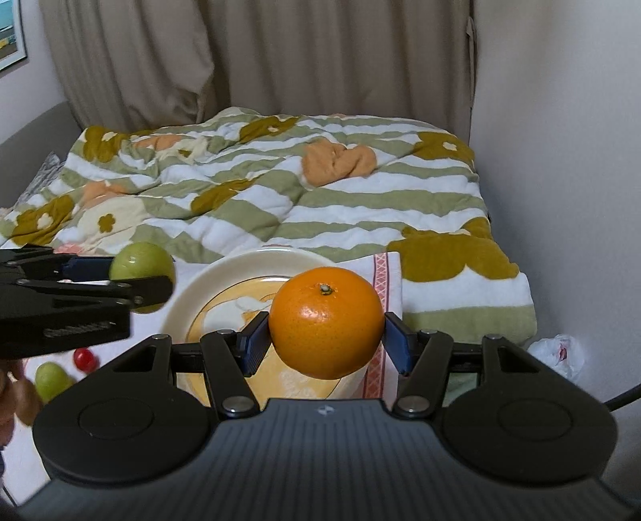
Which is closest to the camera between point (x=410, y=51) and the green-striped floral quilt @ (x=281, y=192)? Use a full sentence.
Of the two, point (x=410, y=51) and the green-striped floral quilt @ (x=281, y=192), the one nearest the camera is the green-striped floral quilt @ (x=281, y=192).
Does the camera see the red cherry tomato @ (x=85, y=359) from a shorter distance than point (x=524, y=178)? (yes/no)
yes
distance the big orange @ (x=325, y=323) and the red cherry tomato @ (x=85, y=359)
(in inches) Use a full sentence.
The straight-line distance between the big orange @ (x=325, y=323) and the red cherry tomato @ (x=85, y=359) is 12.1 inches.
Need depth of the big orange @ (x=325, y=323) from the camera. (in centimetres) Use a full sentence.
The camera sees the big orange @ (x=325, y=323) at a depth of 11.1 centimetres.
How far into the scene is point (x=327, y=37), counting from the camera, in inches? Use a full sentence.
The camera is separated from point (x=327, y=37) by 39.7 inches.
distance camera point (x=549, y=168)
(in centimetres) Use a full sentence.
Point (x=549, y=168) sits 55.4 centimetres from the camera.
